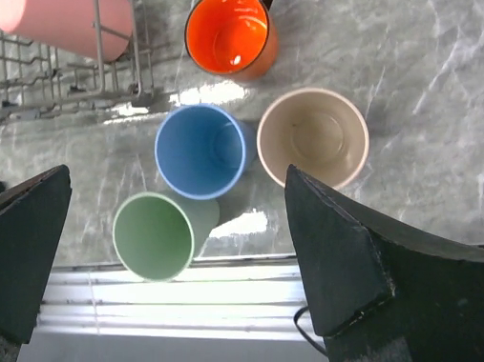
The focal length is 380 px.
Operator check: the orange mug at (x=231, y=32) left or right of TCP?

Right

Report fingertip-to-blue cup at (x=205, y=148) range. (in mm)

289 millimetres

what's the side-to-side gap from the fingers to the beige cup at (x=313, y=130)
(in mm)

145 millimetres right

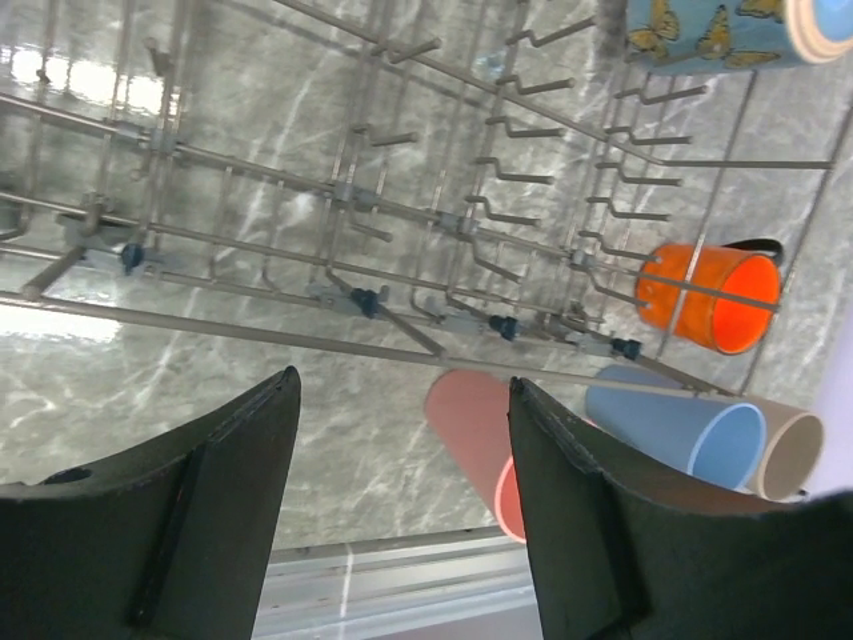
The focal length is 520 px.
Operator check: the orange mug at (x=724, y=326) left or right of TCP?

Right

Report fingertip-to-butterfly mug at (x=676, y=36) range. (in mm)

313 millimetres

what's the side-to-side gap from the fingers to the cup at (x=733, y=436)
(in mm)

265 millimetres right

